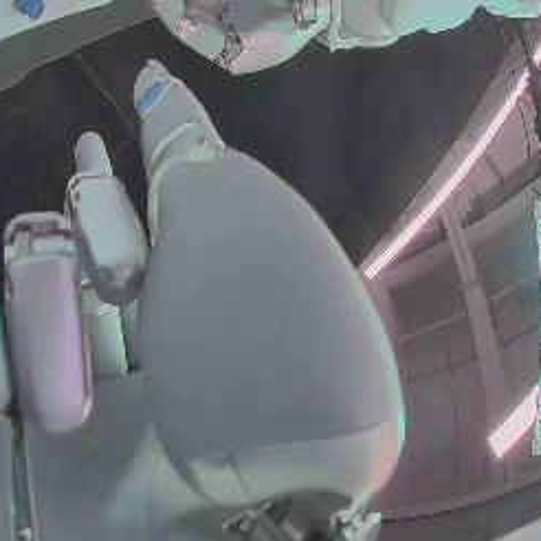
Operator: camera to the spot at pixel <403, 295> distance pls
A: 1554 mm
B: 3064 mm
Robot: B: 3064 mm
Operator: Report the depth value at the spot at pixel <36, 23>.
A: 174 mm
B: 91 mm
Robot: A: 174 mm
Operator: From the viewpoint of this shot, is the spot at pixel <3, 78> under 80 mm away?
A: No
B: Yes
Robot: A: No
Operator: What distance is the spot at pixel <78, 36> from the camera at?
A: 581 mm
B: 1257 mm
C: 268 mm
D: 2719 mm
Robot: C: 268 mm
